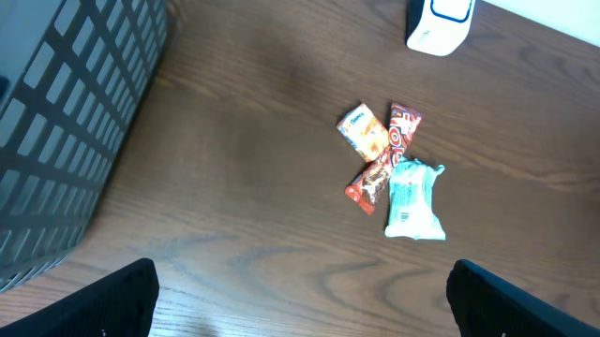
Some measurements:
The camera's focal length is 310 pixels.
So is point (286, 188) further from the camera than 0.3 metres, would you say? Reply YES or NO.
YES
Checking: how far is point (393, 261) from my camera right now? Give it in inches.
17.8 inches
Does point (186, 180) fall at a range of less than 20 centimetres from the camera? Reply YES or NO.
NO
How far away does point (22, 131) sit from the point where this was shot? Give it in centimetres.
17.1 centimetres
